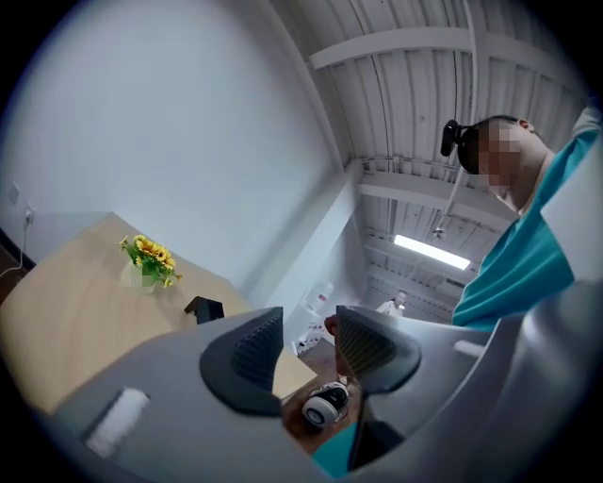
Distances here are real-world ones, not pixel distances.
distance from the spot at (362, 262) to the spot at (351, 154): 3.00m
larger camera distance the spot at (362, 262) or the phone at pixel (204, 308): the spot at (362, 262)
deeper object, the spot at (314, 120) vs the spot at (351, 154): the spot at (351, 154)
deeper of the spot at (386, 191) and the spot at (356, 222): the spot at (356, 222)
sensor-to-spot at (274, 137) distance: 1.02m
